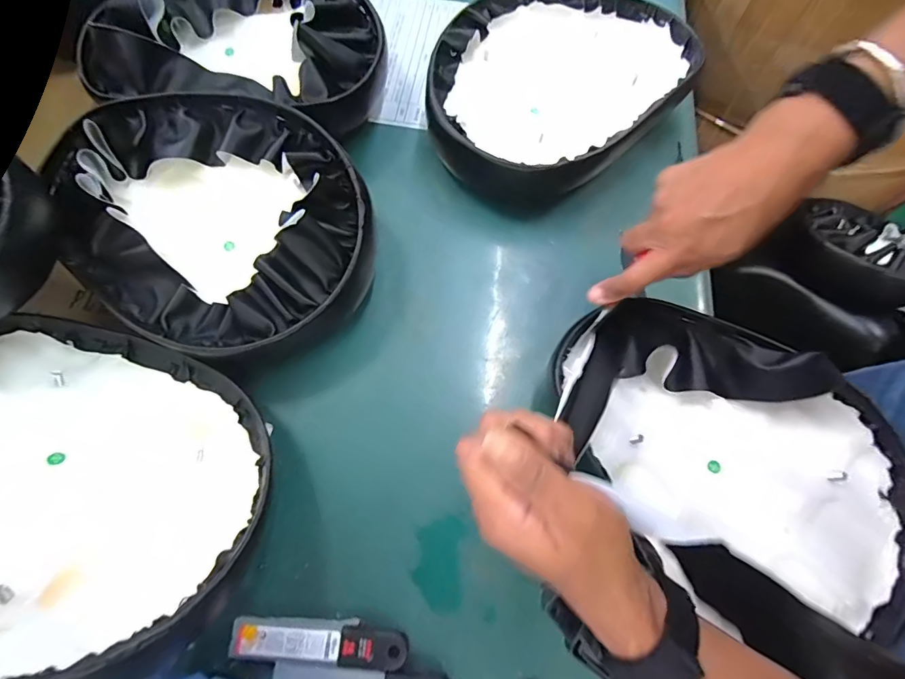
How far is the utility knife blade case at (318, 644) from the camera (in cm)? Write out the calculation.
Edges: (229, 647), (408, 651)
Physical size ≈ 13.1 cm
Size in the image = √((408 − 229)² + (651 − 647)²) = 179 px
Focal length ≈ 450 px
Distance from the camera = focal length × physical size / size in the image = 450 × 13.1 / 179 = 32.9 cm
